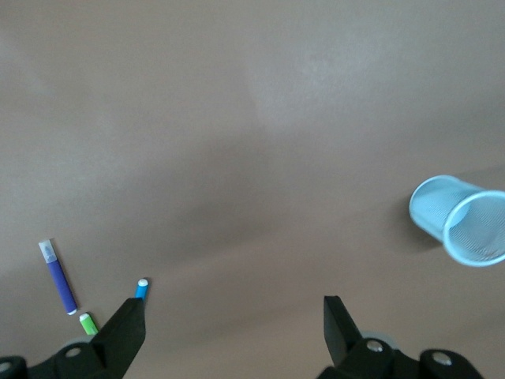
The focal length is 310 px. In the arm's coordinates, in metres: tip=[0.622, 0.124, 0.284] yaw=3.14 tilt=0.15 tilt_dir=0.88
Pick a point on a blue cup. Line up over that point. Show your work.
Blue cup: pixel (470, 234)
Where the gripper would land: (263, 187)
Gap right in the picture ≈ 0.274 m
Gap up in the picture ≈ -0.056 m
Picture right, in the arm's axes = (cos(yaw), sin(yaw)) = (cos(3.14), sin(3.14)) = (-1.000, 0.002)
Picture up, in the arm's axes = (-sin(yaw), cos(yaw)) = (-0.002, -1.000)
Move = gap right × picture right + gap up × picture up = 0.274 × (-1.000, 0.002) + (-0.056) × (-0.002, -1.000) = (-0.274, 0.057) m
New position = tip + move = (0.622, 0.124) + (-0.274, 0.057) = (0.348, 0.181) m
Distance to move = √((-0.274)² + 0.057²) = 0.280 m
Lined up to begin with (within 0.02 m)? 0.280 ≥ 0.02, so no
